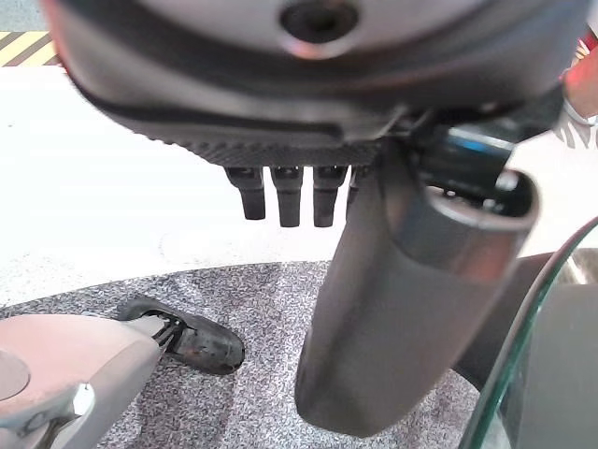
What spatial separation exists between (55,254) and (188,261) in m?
0.193

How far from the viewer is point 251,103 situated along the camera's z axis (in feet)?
0.166

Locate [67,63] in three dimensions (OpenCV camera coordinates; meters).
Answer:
(-0.042, -0.030, 0.048)

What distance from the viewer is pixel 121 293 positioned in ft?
1.452

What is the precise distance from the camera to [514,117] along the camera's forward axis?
5.0 centimetres

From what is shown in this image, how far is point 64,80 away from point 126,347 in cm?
53.3

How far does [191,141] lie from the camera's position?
6.3 centimetres

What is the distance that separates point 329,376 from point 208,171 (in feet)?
1.693

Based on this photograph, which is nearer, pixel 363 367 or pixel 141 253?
pixel 363 367

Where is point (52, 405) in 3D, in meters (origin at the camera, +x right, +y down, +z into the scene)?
(-0.145, 0.094, 0.154)

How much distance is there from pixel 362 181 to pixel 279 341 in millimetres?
461

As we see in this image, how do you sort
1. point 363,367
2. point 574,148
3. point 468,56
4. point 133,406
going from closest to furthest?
1. point 468,56
2. point 363,367
3. point 133,406
4. point 574,148

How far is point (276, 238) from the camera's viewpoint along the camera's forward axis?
0.526m

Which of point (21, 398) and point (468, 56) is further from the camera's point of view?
point (21, 398)

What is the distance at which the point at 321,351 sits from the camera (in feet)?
0.238

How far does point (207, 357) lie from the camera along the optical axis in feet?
1.401

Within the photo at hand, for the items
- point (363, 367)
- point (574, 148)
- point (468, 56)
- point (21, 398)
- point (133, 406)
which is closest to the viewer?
point (468, 56)

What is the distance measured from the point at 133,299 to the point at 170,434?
208mm

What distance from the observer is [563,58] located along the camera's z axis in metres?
0.044

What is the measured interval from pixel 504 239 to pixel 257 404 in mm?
499

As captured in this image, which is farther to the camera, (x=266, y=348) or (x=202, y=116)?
(x=266, y=348)

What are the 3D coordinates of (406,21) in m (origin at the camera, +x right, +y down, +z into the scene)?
(0.014, -0.031, 0.040)

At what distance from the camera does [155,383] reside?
0.427m
